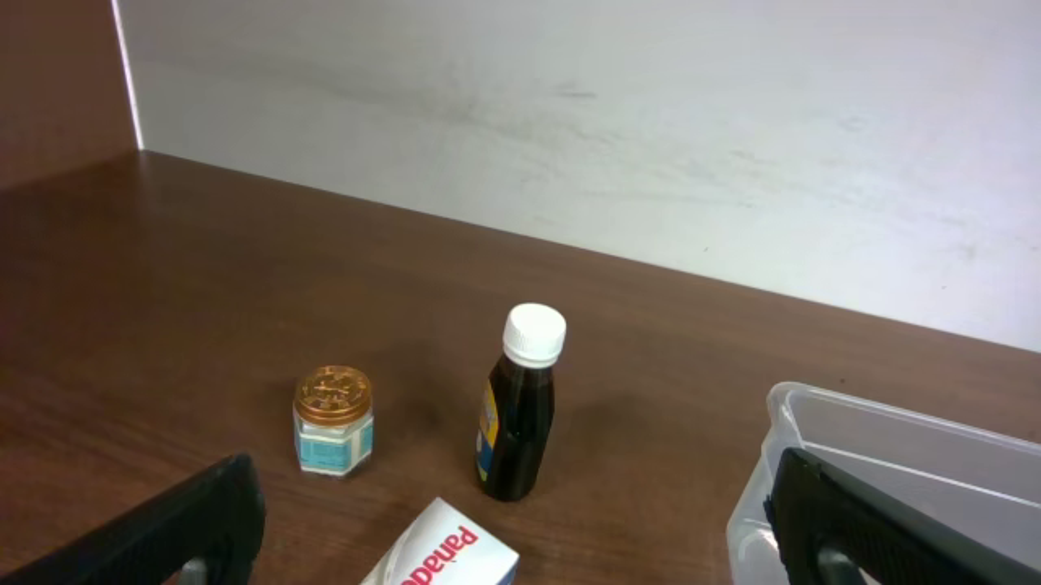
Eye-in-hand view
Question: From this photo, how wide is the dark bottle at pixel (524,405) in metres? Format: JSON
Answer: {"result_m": 0.037}

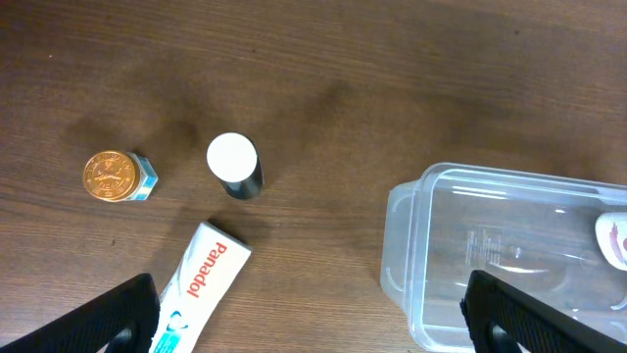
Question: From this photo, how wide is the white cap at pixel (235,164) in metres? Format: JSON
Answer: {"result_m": 0.030}

